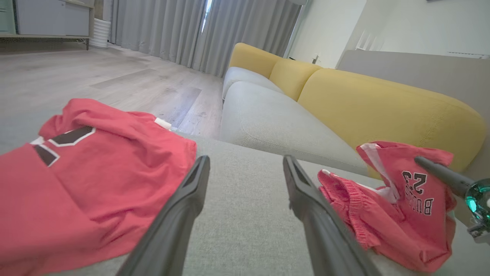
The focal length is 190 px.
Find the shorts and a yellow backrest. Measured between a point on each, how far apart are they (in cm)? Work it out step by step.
Shorts: at (402, 207), depth: about 28.0 cm
Yellow backrest: at (382, 111), depth: about 79.4 cm
Offset in the image plane: about 42.9 cm
Depth offset = 79.4 - 28.0 = 51.4 cm
Straight-line distance = sqrt(offset in the image plane^2 + depth offset^2) = sqrt(42.9^2 + 51.4^2) = 67.0 cm
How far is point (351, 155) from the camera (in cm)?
73.9
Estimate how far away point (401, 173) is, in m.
0.28
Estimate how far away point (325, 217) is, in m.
0.07
